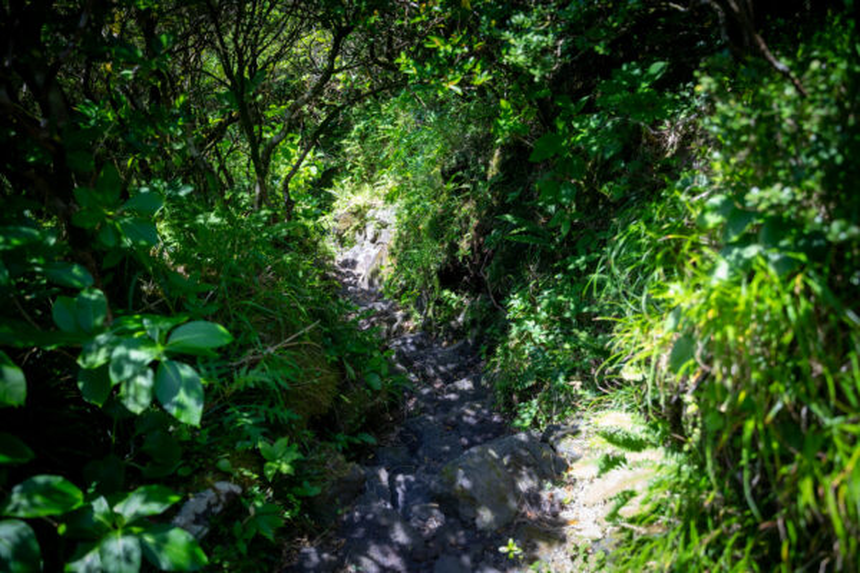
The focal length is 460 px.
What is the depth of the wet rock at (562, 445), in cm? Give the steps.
Endpoints: (541, 433), (579, 433)
Actual span: about 23.1 cm
Span in pixels = 579 - 541 = 38 px
Distance from the camera = focal length * actual span / span in pixels = 460 * 23.1 / 38 = 279.6 cm
